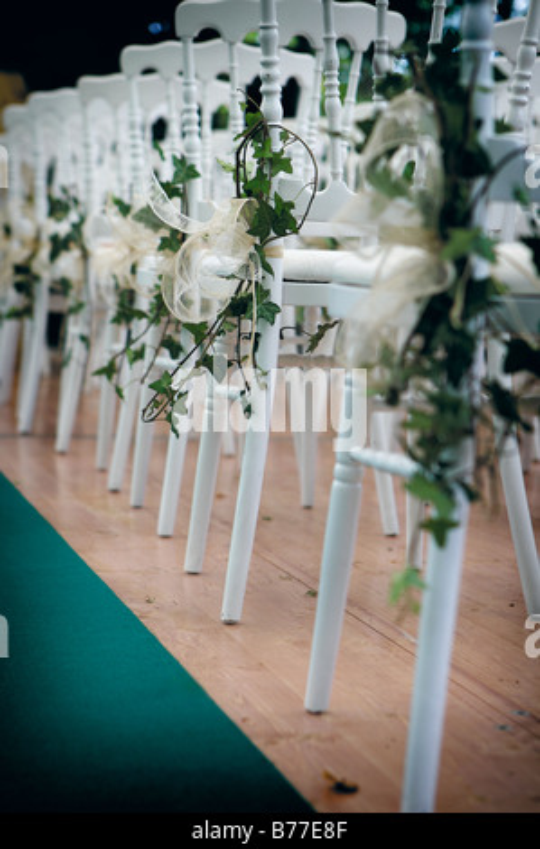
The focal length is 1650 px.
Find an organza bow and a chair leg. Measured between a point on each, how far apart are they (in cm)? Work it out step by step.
Organza bow: at (398, 230), depth ≈ 183.8 cm
Chair leg: at (333, 573), depth ≈ 202.8 cm
Offset across the image ≈ 40.5 cm
Depth offset = 202.8 − 183.8 = 19.0 cm
Distance = √(offset across the image² + depth offset²) = √(40.5² + 19.0²) = 44.7 cm
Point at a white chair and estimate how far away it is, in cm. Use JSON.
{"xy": [96, 194], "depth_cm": 345.6}
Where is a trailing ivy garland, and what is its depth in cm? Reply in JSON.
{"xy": [248, 289], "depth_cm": 235.4}
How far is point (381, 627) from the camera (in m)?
2.356
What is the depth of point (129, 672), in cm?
215.2
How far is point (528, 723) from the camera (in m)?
2.057
